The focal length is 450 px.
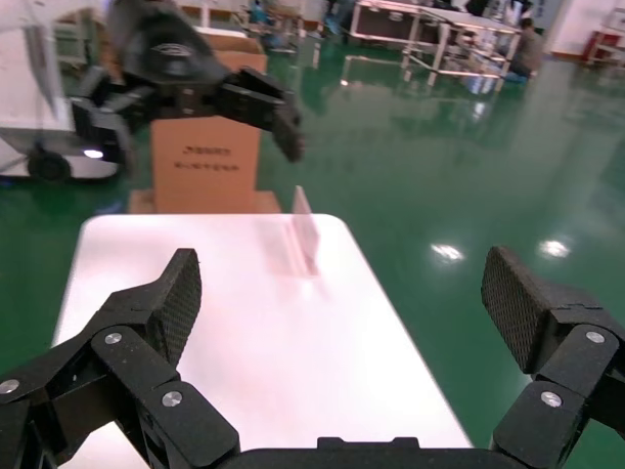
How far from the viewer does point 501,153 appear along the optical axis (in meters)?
3.37

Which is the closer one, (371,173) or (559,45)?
(371,173)

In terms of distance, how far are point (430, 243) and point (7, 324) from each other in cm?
181.9

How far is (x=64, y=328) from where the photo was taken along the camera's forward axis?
27.54 inches

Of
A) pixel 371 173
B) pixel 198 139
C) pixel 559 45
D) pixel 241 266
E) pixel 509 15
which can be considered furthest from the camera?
pixel 559 45

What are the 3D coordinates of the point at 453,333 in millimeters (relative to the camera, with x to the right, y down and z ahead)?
(558, 391, 1753)

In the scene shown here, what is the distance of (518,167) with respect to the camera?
3192mm

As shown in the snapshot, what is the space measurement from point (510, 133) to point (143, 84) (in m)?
3.96

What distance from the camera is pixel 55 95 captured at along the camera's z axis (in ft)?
6.46

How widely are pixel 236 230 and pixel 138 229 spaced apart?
0.664 feet

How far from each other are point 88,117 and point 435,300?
1.80m

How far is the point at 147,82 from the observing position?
1.026 feet

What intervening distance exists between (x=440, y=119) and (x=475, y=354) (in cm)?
268.1

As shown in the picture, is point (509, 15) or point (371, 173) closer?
point (371, 173)

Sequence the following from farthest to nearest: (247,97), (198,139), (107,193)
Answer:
(107,193)
(198,139)
(247,97)

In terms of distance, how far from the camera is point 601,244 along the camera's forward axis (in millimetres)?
2467

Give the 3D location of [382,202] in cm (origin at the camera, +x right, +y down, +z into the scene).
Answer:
(40.2, -18.5, 258.1)

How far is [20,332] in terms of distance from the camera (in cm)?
146.1

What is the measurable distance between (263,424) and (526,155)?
3398mm

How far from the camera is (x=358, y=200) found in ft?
8.44

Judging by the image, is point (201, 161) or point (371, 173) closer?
point (201, 161)

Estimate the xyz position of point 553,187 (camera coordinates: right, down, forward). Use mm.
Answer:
(1628, -313, 2985)

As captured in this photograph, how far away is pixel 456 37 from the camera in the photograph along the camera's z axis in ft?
17.09
